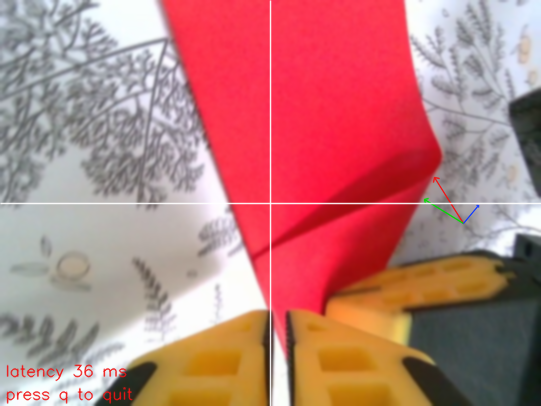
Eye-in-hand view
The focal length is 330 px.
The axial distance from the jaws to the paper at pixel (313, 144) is 1.9 inches.
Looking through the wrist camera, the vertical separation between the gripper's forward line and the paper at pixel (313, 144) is 1.5 inches up.
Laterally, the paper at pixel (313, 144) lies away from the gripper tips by 0.5 inches right.
